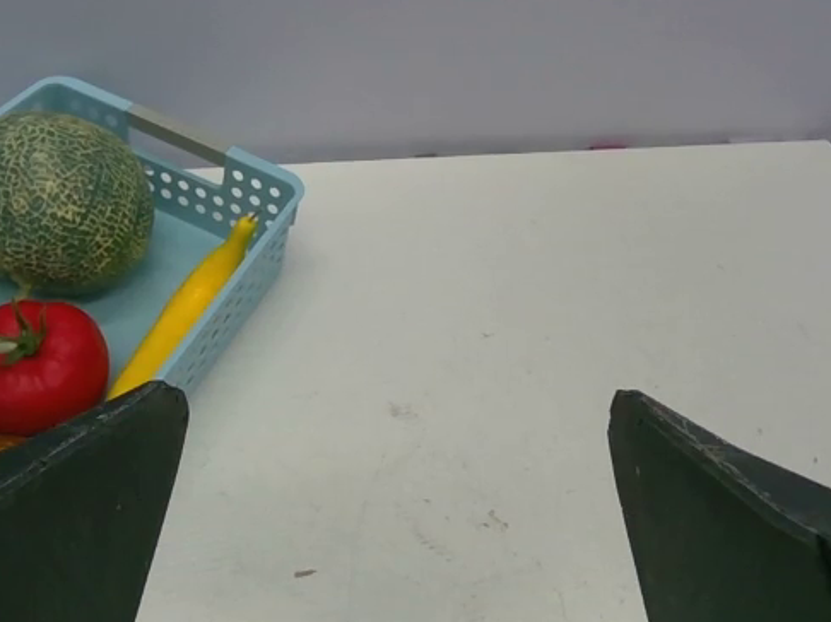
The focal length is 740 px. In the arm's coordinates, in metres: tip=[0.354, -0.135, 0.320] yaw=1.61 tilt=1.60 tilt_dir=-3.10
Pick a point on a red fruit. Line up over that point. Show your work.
Red fruit: at (31, 366)
Spot straight below the gripper: below the picture
Offset right in the picture ≈ -0.161 m
Offset up in the picture ≈ 0.157 m
Picture right, in the arm's axes = (cos(yaw), sin(yaw)) = (cos(1.61), sin(1.61)) = (-0.039, 0.999)
Picture up, in the arm's axes = (-sin(yaw), cos(yaw)) = (-0.999, -0.039)
Move = offset right × picture right + offset up × picture up = -0.161 × (-0.039, 0.999) + 0.157 × (-0.999, -0.039) = (-0.151, -0.167) m
New position = tip + move = (0.354, -0.135) + (-0.151, -0.167) = (0.203, -0.302) m
Length of the move = √((-0.151)² + (-0.167)²) = 0.225 m
Lined up before the move (within 0.02 m)? 0.225 ≥ 0.02, so no
